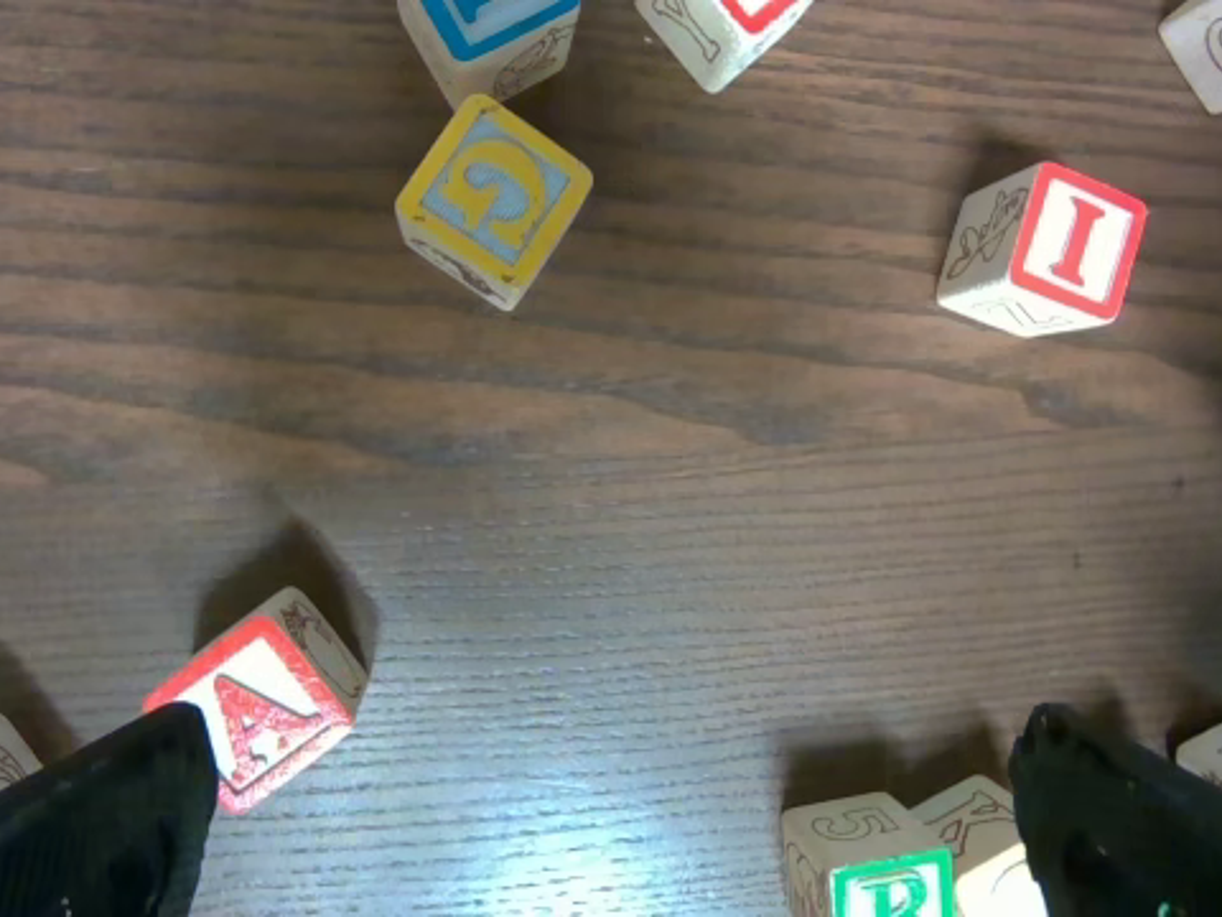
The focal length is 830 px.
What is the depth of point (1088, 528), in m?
0.226
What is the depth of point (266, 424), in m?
0.189
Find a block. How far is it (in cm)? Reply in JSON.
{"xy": [495, 192], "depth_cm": 16.6}
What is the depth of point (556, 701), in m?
0.202
